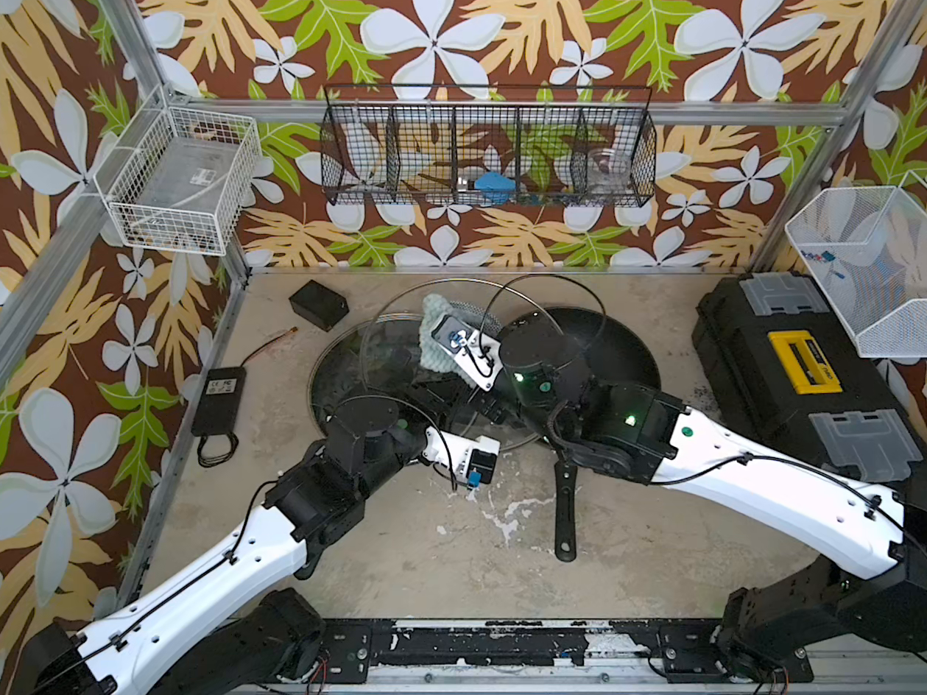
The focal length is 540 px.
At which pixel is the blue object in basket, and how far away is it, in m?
(497, 186), 0.952 m
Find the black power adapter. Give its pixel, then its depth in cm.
(220, 403), 100.1 cm
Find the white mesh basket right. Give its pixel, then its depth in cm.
(906, 277), 83.2 cm
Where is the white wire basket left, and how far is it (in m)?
(180, 179), 0.871 m
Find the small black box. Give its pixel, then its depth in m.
(313, 301), 1.146 m
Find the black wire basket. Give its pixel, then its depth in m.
(523, 147), 0.996 m
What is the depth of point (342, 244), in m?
1.219
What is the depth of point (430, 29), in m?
0.858
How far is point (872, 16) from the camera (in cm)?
84.7
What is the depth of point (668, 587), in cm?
82.1
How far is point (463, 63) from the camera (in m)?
0.900
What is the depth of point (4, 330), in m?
0.600
